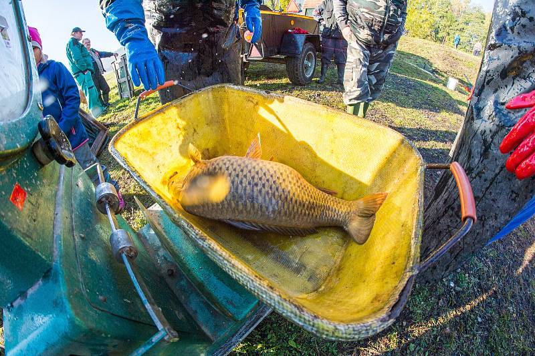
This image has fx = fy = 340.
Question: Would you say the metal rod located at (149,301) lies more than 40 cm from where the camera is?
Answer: yep

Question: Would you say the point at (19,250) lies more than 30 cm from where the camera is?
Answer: yep

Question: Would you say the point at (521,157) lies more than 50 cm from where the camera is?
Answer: yep

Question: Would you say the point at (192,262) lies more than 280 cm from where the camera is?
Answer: nope

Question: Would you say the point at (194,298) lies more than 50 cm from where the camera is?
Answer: yep

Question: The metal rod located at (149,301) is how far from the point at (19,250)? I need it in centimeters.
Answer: They're about 27.3 cm apart.

